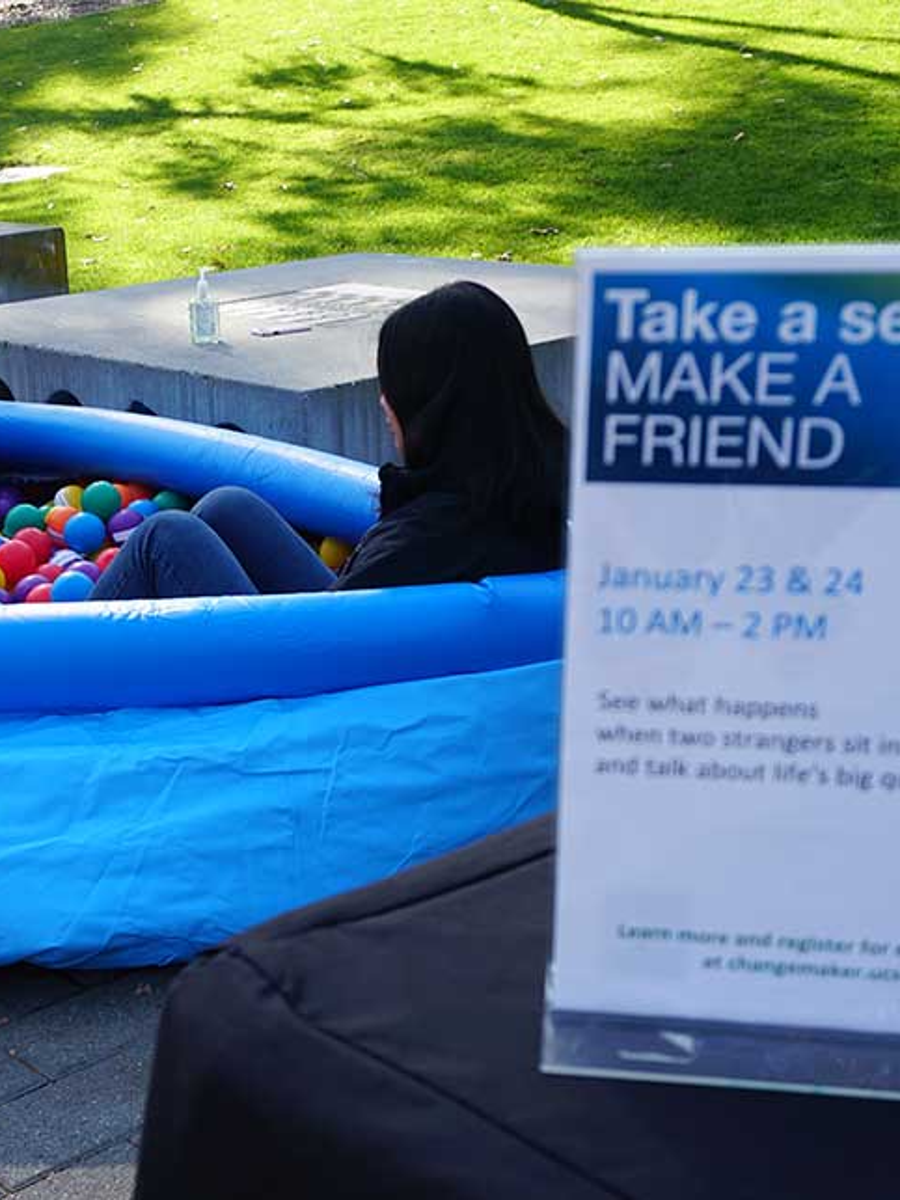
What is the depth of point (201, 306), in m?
6.820
